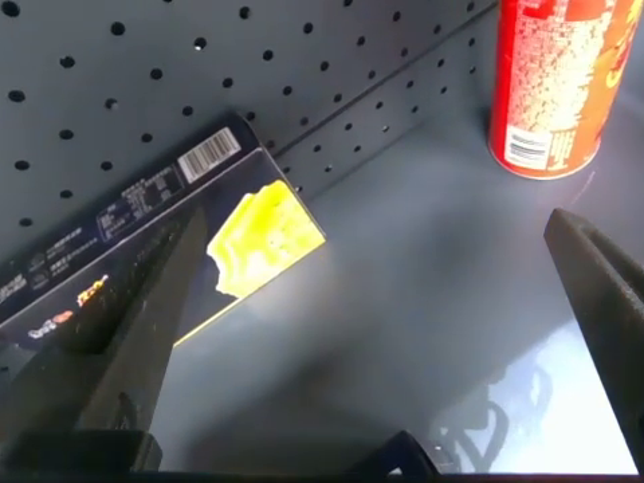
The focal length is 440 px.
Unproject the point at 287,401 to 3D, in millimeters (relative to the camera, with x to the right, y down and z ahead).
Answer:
(-20, 93, 254)

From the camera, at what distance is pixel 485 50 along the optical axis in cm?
29.8

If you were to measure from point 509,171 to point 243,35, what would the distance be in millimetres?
180

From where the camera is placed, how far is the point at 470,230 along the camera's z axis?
0.882 ft

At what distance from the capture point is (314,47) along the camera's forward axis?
0.23 m

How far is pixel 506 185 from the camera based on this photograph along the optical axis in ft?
0.90

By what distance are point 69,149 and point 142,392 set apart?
16.0 cm

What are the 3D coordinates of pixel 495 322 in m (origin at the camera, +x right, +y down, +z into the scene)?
(0.096, 0.045, 0.239)

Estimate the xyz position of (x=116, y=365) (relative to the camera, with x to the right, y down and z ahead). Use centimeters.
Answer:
(-3.6, 2.2, 7.9)

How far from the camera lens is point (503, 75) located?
0.736ft

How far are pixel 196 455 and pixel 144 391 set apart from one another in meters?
0.19

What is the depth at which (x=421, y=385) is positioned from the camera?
23.6 centimetres

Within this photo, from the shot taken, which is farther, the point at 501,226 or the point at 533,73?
the point at 501,226

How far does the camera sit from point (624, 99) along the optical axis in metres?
0.28

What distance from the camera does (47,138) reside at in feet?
0.65

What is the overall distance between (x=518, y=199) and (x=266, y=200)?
155mm

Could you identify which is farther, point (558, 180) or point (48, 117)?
point (558, 180)

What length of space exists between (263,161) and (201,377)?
0.15 metres

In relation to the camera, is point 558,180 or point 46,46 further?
point 558,180

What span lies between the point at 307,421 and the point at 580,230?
0.19 meters

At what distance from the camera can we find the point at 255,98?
237 millimetres
